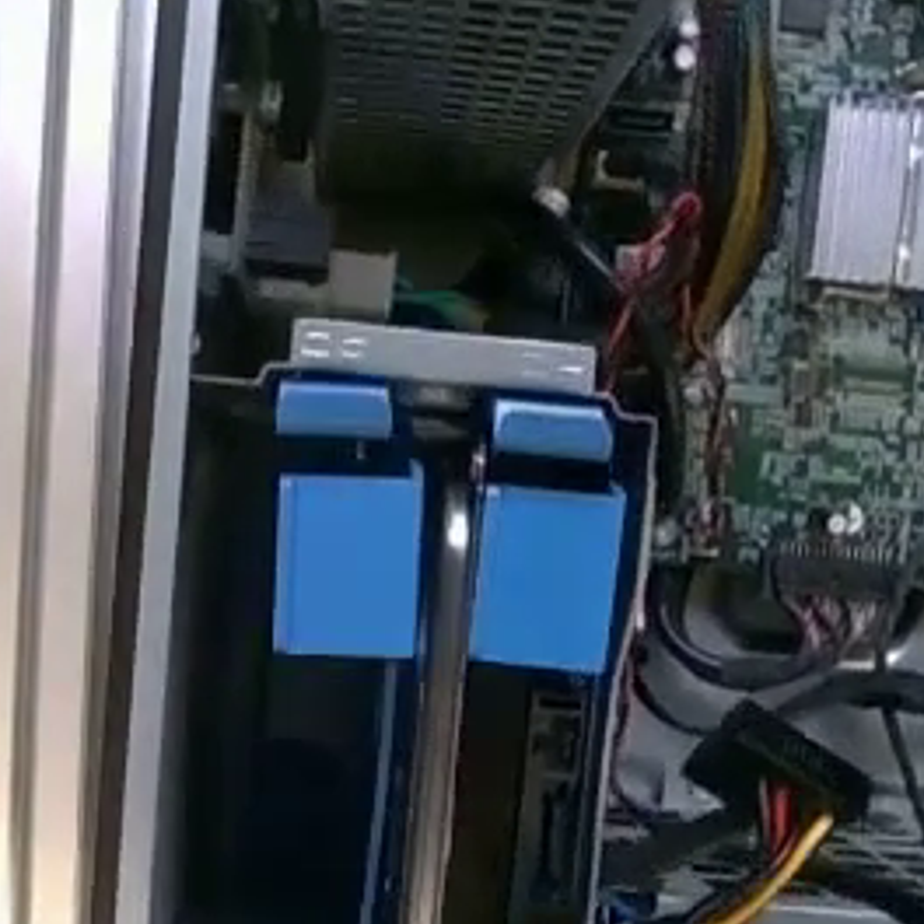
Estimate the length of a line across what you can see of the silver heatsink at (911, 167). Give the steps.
True size ≈ 4.3 cm
Opposite edges: (901, 287), (917, 102)
Size in the image = √((917 − 901)² + (287 − 102)²) = 186 px
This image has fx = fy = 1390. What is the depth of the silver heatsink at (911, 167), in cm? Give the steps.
Distance from the camera = focal length × true size / size in the image = 1390 × 4.3 / 186 = 32.1 cm
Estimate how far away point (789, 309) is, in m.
0.337
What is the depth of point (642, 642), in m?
0.354
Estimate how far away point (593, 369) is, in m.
0.201
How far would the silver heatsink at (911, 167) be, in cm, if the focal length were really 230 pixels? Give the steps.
Distance from the camera = focal length × true size / size in the image = 230 × 4.3 / 186 = 5.3 cm
